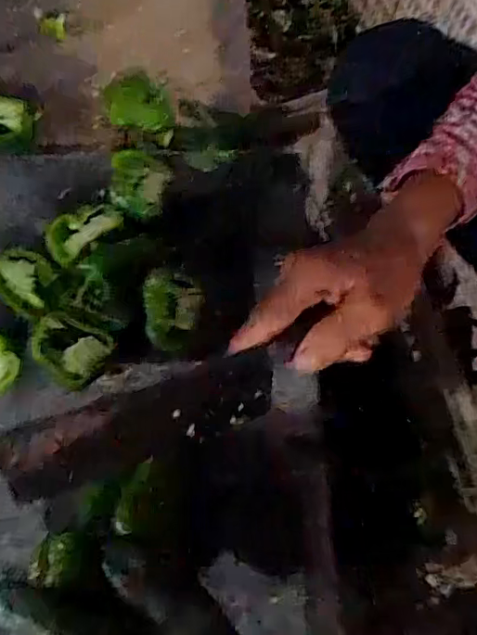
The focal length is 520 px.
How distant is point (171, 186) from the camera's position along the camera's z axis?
0.446 metres

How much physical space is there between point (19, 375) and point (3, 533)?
111 millimetres

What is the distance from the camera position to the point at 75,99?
0.495 m

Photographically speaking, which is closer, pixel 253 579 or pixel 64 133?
pixel 253 579

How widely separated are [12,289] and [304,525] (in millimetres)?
292

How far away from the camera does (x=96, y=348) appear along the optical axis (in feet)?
1.301

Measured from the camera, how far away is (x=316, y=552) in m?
0.415

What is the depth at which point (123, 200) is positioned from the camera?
0.415 meters

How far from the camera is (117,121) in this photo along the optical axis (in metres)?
0.483

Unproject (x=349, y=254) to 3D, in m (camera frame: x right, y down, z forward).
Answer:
(0.068, -0.040, 0.321)

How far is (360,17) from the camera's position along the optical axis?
885mm

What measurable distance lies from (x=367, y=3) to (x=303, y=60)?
0.160m

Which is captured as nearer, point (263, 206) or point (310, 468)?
point (310, 468)

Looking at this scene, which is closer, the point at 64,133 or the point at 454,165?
the point at 454,165

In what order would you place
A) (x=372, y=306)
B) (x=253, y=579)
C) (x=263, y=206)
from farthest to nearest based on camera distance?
(x=263, y=206) → (x=253, y=579) → (x=372, y=306)

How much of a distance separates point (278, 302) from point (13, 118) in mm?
325

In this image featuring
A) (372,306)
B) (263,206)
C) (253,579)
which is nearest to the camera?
(372,306)

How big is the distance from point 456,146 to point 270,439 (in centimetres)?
25.7

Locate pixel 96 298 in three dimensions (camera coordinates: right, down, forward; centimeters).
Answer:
(-11.2, -1.6, 40.6)

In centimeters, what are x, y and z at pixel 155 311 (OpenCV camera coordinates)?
(-6.4, -0.7, 39.5)

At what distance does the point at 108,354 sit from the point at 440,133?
0.958 ft

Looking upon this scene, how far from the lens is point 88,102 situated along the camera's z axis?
495mm

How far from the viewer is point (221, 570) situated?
0.407 meters
